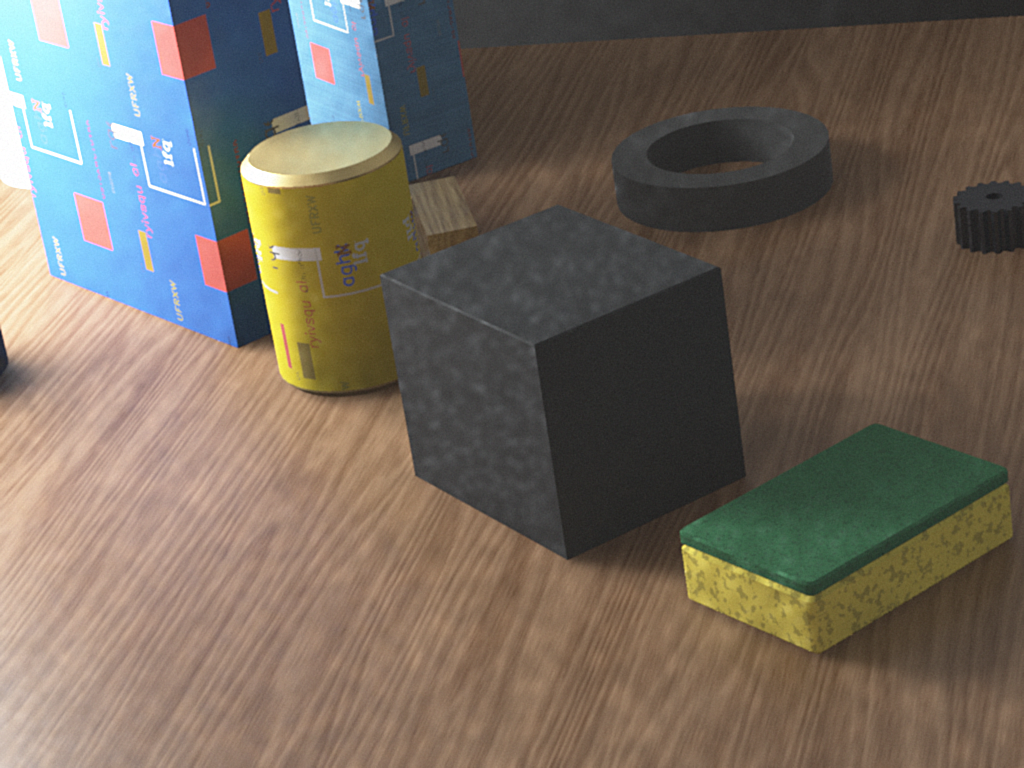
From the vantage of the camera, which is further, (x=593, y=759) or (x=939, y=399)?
(x=939, y=399)

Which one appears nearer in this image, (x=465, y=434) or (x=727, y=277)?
(x=465, y=434)

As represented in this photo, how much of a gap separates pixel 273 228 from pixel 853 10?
2.735ft

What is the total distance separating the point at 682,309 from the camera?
1135mm

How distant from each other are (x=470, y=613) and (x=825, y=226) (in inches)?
15.10

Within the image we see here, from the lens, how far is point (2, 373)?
1.38 metres

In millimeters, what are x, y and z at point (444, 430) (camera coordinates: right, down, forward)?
(-28, 19, 1186)

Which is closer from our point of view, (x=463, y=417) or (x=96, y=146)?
(x=463, y=417)

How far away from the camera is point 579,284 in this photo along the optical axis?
114.4 cm

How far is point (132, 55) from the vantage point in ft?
4.41

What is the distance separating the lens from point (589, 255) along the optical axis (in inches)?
46.06

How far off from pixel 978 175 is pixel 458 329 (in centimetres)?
40.3

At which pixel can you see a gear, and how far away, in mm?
[990, 217], 1345 mm

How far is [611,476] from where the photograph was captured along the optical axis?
113.8 cm

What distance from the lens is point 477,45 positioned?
2.09 meters

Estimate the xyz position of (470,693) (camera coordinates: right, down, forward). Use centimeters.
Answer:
(-1.5, 11.5, 105.6)

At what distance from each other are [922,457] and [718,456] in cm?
9.6

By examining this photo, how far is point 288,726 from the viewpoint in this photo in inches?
41.48
